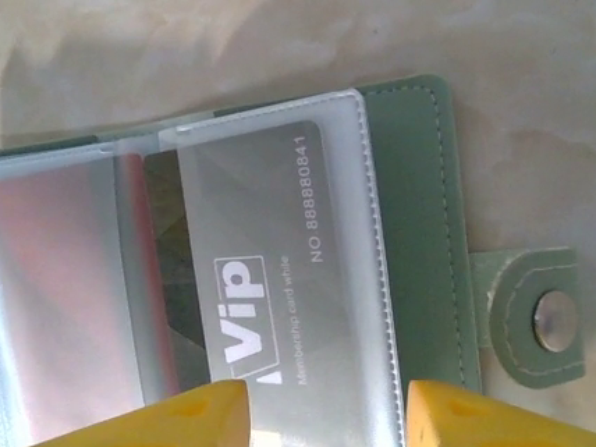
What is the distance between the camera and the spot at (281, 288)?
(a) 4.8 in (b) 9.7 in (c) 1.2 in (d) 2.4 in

(a)

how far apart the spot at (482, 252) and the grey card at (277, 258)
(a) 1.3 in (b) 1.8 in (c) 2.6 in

(b)

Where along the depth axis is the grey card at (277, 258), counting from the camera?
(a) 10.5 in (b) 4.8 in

(b)

